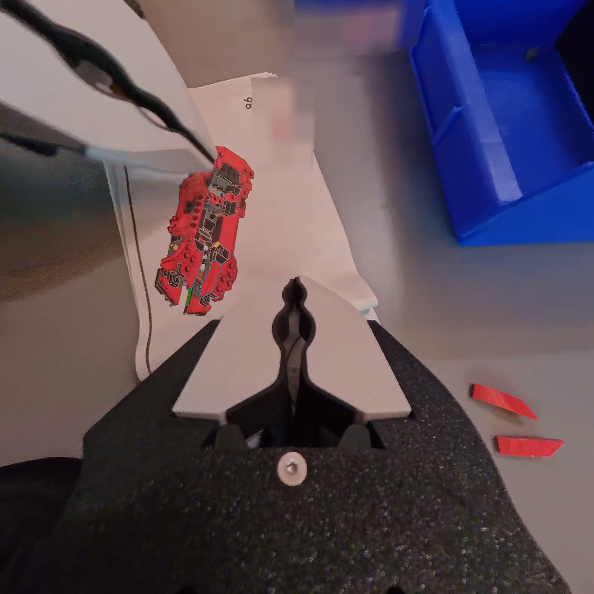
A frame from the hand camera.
### So how far away from us is the red car @ column 205, row 231 in this picture in meters? Leave out the unit.
0.152

### So how far away from us is point column 234, row 76 in this picture in meters? Leave out the unit.
0.190

### So how far away from us is the open instruction booklet @ column 282, row 231 in this picture in meters? Leave out the unit.
0.154

### So how far away from us is point column 583, row 540 in this picture in meters? Leave out the unit.
0.121

### So how far away from us is point column 107, row 541 in this picture in meters? Leave out the unit.
0.041

### So how far away from us is the blue plastic bin @ column 482, row 161 in this picture in meters? Leave out the unit.
0.117

### In three-dimensional space, how far apart are the red car @ column 205, row 231 and the open instruction booklet @ column 282, row 231 in meters? Leave out the unit.
0.047

### From where this photo was taken, how far away is point column 352, row 395 in meters? Leave out the unit.
0.068

